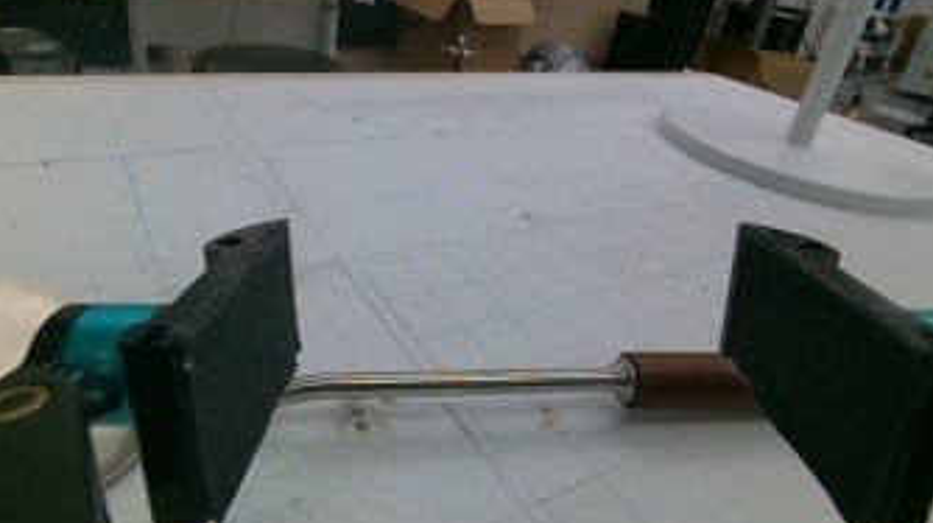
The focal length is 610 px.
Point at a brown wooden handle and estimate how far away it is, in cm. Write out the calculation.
Position in the image: (688, 381)
Edges: (689, 353), (689, 409)
Apparent span = 409 - 353 = 56 px
Physical span ≈ 1.7 cm
Depth = focal length * physical span / apparent span = 610 * 1.7 / 56 = 18.5 cm
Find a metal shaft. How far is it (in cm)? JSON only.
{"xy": [615, 378], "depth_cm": 18.4}
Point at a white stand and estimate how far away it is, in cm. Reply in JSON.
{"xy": [845, 174], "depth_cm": 40.7}
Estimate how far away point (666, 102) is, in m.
0.57
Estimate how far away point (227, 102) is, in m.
0.40
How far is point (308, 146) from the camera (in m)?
0.35
